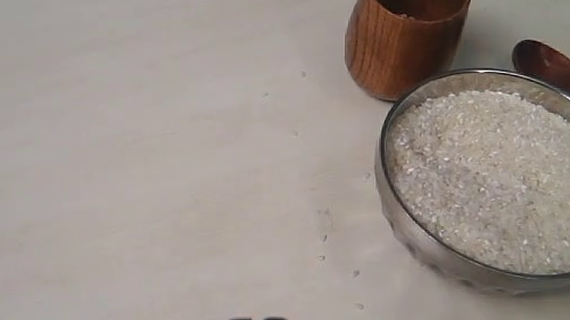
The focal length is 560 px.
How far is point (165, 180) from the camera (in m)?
0.374
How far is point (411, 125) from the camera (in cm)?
33.8
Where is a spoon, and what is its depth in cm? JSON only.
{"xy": [537, 60], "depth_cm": 44.0}
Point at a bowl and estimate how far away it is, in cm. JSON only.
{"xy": [423, 244], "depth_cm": 29.2}
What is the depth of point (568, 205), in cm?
30.7
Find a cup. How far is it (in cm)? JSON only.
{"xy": [401, 58], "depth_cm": 36.9}
